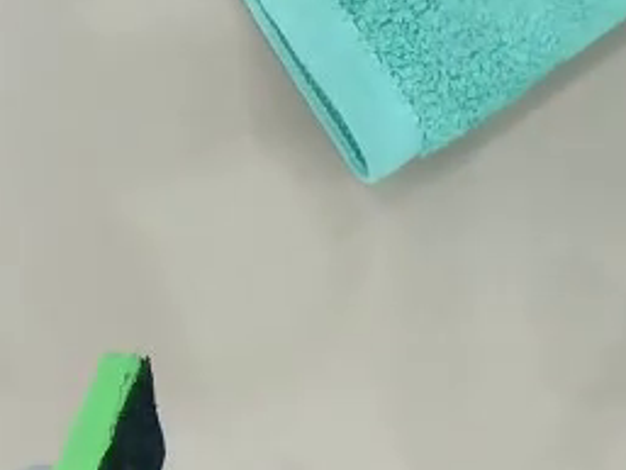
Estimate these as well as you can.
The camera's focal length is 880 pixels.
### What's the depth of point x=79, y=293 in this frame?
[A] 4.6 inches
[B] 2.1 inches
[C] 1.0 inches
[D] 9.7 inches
D

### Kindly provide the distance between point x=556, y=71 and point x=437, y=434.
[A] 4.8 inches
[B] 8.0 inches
A

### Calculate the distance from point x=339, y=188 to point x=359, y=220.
0.4 inches.

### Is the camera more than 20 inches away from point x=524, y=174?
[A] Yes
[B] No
B

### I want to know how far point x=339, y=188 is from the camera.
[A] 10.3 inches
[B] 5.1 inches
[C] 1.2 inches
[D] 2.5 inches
A

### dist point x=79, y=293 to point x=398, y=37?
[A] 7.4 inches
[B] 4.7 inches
B

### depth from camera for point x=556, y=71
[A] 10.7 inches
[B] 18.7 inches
A

